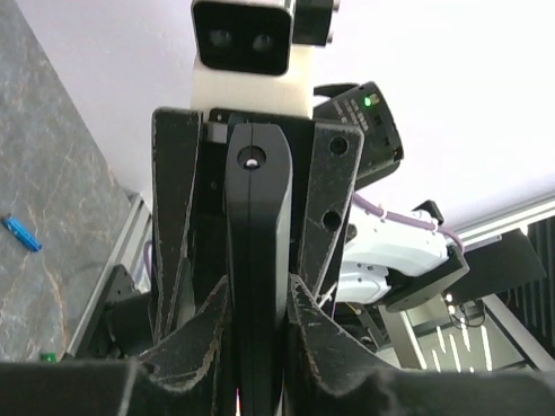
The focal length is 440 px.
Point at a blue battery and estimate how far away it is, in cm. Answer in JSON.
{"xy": [11, 224], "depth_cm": 38.8}
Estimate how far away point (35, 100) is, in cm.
51.8
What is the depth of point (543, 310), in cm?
369.1
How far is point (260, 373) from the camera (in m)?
0.112
